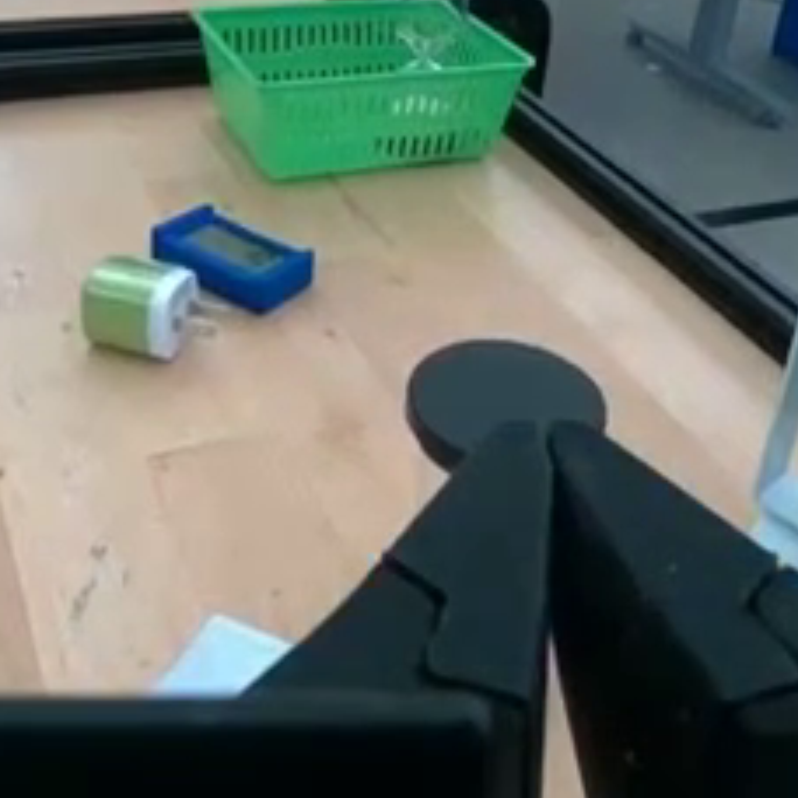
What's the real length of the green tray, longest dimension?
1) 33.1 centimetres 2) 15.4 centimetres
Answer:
2)
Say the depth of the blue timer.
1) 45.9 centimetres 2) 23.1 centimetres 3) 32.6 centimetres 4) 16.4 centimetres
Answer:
1)
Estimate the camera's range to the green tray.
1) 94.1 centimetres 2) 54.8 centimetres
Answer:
2)
